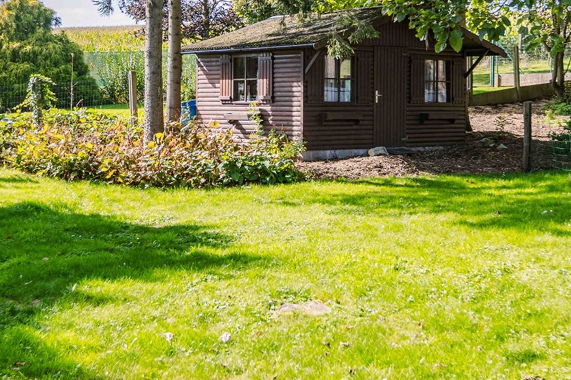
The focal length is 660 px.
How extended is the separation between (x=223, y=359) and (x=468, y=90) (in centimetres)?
1819

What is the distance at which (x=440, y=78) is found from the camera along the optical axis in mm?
17277

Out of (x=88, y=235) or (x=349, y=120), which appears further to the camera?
(x=349, y=120)

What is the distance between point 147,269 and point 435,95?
1243 centimetres

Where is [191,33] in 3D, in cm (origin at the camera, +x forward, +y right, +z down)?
(2764, -408, -684)

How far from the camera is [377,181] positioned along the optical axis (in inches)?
489

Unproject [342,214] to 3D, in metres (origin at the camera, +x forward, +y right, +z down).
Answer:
(9.32, 0.77, 0.31)

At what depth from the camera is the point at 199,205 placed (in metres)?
10.1

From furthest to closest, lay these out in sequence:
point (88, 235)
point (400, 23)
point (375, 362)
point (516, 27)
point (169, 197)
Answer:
1. point (400, 23)
2. point (516, 27)
3. point (169, 197)
4. point (88, 235)
5. point (375, 362)

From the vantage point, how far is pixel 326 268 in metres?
6.61

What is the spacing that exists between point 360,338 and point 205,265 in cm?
220

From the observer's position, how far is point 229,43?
668 inches

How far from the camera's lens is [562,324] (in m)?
5.23

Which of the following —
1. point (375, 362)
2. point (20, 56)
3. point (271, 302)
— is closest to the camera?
point (375, 362)

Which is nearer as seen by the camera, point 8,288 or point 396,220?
point 8,288

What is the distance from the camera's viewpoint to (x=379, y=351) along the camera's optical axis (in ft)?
15.6

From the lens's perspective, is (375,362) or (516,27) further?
(516,27)

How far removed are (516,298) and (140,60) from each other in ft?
70.1

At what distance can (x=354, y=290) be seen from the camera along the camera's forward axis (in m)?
5.95

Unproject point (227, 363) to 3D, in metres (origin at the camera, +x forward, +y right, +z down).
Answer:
(4.52, -0.39, 1.12)

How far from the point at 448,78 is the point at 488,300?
1253 centimetres

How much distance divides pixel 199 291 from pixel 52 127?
28.4ft

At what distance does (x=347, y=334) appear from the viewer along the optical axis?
4995 mm
